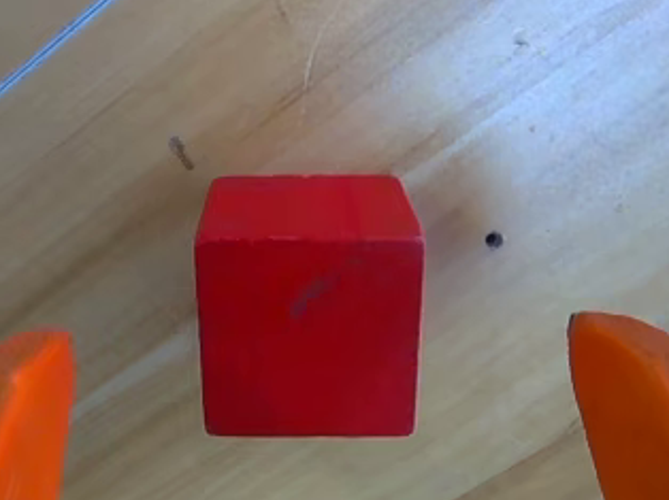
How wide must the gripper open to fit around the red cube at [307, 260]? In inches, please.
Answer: 1.5 inches
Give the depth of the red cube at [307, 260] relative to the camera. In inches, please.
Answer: 5.7 inches
